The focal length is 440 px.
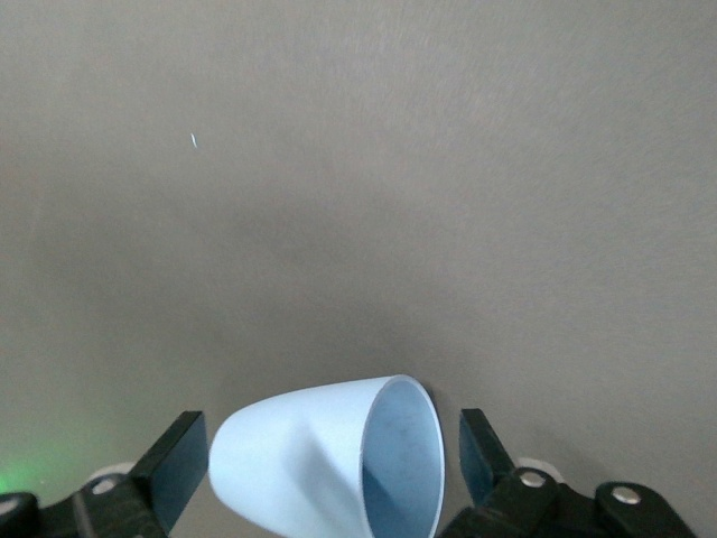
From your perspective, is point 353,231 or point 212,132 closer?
point 353,231

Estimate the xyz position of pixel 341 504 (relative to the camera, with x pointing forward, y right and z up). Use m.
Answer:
(0.157, -0.008, -0.084)

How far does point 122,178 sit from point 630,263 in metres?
0.32

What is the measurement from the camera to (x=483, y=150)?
0.677 ft

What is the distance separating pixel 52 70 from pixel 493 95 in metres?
0.34

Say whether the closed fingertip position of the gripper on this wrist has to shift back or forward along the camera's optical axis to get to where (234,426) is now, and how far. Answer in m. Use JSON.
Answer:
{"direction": "forward", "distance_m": 0.049}

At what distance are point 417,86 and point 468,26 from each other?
35 mm

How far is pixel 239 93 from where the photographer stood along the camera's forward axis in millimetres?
264

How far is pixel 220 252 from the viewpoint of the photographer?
0.28 meters

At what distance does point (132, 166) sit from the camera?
308 mm

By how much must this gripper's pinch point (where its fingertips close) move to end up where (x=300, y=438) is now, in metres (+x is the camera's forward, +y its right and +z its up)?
(0.013, -0.015, -0.005)

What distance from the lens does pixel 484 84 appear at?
0.20 metres

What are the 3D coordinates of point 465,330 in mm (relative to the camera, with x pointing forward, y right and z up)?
(216, 51, -28)

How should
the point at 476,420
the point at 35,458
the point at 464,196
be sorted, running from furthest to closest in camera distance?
the point at 35,458 → the point at 464,196 → the point at 476,420

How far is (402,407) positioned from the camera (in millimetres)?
219

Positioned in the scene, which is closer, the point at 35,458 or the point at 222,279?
the point at 222,279

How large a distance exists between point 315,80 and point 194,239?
12.9 centimetres

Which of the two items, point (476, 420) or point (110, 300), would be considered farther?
point (110, 300)

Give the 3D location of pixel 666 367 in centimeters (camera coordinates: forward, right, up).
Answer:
(18.2, 12.8, -3.9)

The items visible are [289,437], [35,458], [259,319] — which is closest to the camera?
[289,437]

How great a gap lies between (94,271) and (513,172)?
31.0cm

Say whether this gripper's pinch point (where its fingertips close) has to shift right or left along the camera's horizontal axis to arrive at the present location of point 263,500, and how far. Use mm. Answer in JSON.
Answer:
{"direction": "left", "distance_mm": 31}

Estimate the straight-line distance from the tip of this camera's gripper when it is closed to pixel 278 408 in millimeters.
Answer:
49

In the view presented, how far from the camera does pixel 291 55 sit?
247 mm

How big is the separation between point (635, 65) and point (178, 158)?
0.855 ft

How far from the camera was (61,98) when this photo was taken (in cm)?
33.6

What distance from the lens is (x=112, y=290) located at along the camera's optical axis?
12.82 inches
